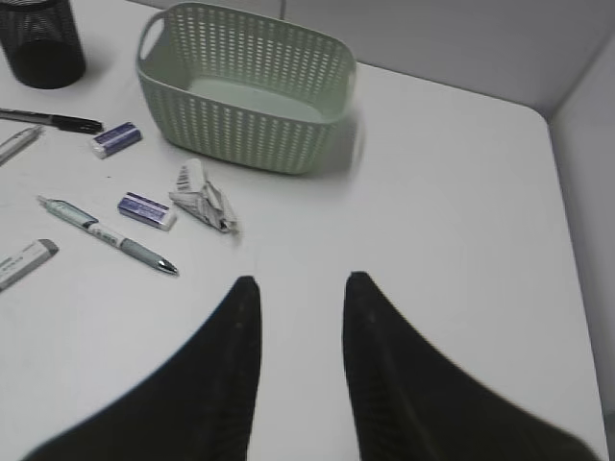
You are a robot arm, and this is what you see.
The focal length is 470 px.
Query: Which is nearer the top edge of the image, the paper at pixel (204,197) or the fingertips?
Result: the paper at pixel (204,197)
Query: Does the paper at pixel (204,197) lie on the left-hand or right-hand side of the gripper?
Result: left
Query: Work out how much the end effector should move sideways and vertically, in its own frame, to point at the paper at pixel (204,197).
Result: 8.7 centimeters to the left, 9.4 centimeters down
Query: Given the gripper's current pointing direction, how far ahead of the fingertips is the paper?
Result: 30.6 centimeters
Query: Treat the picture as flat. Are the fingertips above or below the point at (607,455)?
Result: above
